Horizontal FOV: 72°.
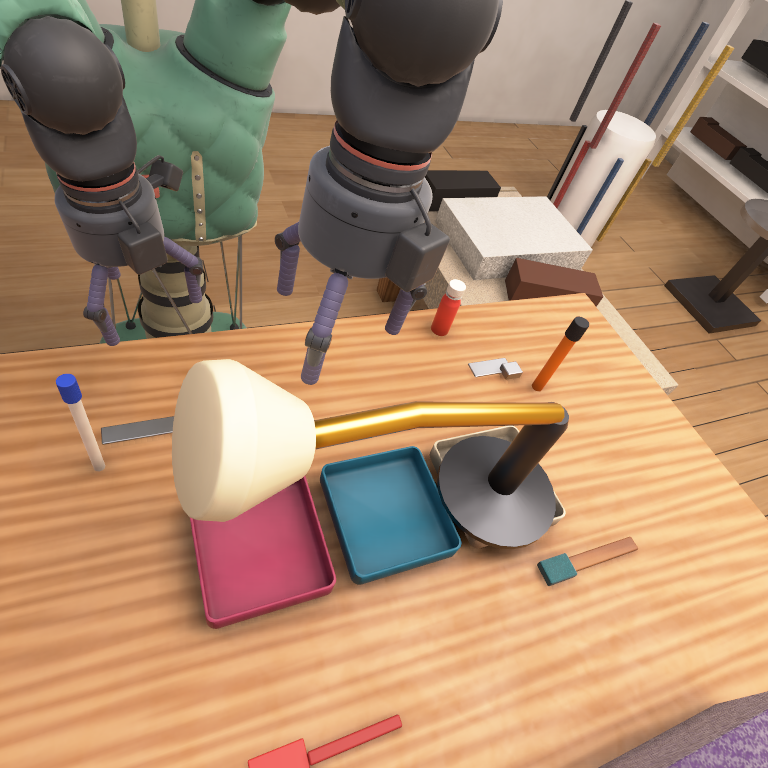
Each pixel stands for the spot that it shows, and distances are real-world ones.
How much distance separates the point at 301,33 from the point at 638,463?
2.83 meters

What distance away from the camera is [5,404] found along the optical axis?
62.2 cm

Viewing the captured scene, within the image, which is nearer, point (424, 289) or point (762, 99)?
point (424, 289)

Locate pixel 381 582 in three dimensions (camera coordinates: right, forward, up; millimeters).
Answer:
(-3, 583, -218)

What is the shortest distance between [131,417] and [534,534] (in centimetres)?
50.2

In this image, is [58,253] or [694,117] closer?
[58,253]

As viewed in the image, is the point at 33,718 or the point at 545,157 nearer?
the point at 33,718

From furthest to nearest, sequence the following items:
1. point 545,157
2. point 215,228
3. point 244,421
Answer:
point 545,157
point 215,228
point 244,421

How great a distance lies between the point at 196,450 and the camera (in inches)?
13.27

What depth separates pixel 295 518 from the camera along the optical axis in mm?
606

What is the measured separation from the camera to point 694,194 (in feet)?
10.80

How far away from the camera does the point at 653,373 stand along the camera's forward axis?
1533 millimetres

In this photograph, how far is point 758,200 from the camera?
236.4 cm

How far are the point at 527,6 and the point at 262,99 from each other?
9.376 ft

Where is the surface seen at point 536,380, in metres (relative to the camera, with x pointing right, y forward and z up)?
(0.233, 0.811, 0.005)

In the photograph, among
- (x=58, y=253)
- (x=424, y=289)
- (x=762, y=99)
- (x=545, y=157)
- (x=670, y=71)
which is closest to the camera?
(x=424, y=289)

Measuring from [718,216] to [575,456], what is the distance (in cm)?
317.6

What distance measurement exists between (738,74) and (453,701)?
11.219 ft

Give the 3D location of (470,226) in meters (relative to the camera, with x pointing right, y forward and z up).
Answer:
(0.269, 1.652, 0.491)

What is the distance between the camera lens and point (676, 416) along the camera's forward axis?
850 millimetres

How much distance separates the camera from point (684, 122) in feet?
7.23

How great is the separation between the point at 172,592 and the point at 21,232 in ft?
6.56

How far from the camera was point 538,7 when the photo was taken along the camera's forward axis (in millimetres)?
3022
